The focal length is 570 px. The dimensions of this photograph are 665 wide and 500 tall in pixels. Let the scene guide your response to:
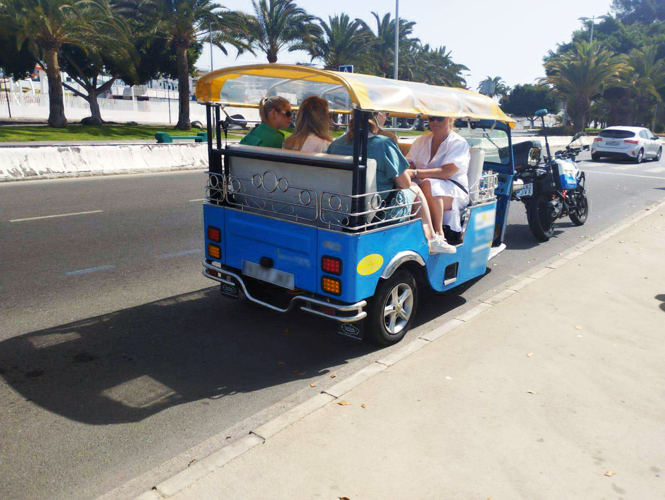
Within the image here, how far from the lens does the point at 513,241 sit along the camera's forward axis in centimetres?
920

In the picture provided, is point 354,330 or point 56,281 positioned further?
point 56,281

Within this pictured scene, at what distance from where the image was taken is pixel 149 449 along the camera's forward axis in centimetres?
329

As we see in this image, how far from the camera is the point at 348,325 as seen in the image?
4.46 metres

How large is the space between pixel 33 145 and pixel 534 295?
18.4 m

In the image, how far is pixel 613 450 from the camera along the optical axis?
334 centimetres

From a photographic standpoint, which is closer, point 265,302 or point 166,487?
point 166,487

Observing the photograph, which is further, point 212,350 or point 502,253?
point 502,253

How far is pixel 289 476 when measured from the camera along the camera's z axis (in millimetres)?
2963

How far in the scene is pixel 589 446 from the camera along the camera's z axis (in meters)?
3.37

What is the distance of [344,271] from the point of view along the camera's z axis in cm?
416

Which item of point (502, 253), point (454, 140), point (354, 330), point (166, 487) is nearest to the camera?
point (166, 487)

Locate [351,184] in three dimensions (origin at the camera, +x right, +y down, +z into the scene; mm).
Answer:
(142, -483, 4250)

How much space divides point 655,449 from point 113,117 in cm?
4357

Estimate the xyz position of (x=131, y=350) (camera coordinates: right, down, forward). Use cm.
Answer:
(-159, 80, 454)

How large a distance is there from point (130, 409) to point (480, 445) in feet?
7.21

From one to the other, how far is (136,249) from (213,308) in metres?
2.40

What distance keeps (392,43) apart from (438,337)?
140 feet

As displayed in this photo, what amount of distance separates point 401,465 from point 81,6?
3158 centimetres

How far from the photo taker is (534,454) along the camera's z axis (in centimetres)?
327

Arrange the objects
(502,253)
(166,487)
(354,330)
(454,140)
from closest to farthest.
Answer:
(166,487) → (354,330) → (454,140) → (502,253)

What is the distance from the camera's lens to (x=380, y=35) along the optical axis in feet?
144

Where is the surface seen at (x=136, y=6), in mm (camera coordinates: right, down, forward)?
(-12217, -15198, 35812)
